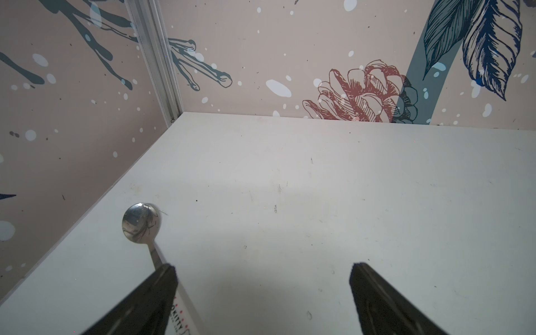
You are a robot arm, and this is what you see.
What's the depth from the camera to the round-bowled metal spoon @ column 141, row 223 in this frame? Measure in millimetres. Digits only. 221
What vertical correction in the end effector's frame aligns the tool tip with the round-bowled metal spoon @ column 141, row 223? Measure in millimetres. 69 down
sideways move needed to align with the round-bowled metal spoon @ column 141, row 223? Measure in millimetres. 146 left
